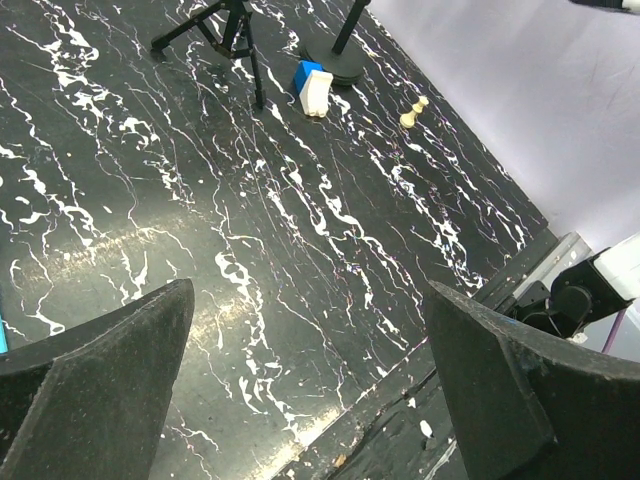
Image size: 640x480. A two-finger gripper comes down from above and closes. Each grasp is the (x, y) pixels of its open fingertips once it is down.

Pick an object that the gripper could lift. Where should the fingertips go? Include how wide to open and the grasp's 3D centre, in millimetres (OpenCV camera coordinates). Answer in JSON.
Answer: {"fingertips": [[403, 109], [422, 118]], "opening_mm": 37, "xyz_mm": [164, -212, 640]}

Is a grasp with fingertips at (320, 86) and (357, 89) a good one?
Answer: No

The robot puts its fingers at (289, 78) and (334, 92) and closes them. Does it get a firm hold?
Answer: Yes

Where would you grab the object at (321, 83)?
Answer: [[289, 85], [332, 88]]

